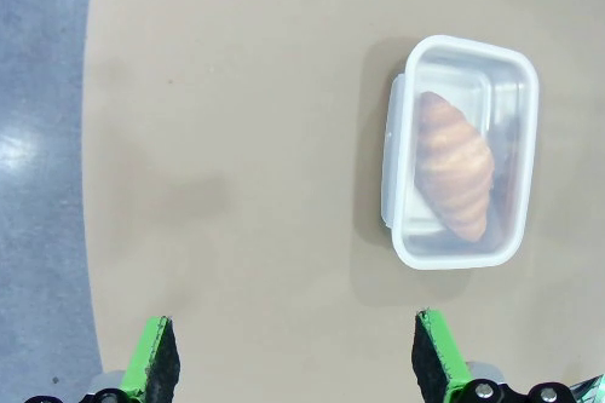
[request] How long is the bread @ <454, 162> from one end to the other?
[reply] 122 mm
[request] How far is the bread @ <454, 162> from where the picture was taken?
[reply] 414 mm
